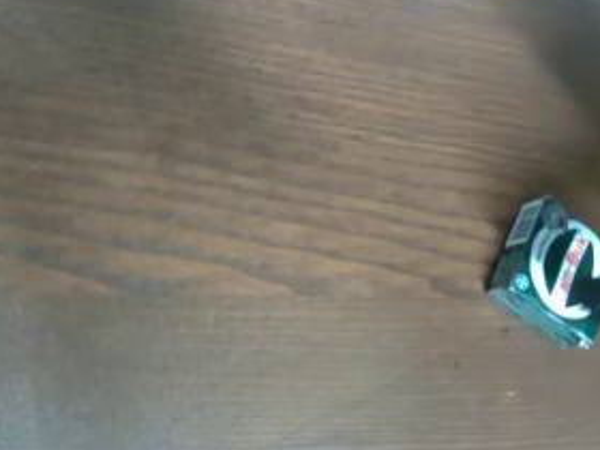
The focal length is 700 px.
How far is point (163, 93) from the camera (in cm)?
35.0
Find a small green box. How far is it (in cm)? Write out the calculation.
Position in the image: (560, 251)
Opposite edges: (528, 320), (588, 229)
Apparent size = √((588 − 528)² + (320 − 229)²) = 109 px
True size ≈ 6.3 cm
Depth = focal length × true size ÷ apparent size = 700 × 6.3 ÷ 109 = 40.5 cm
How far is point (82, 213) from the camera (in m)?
0.327
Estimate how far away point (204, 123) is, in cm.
35.5
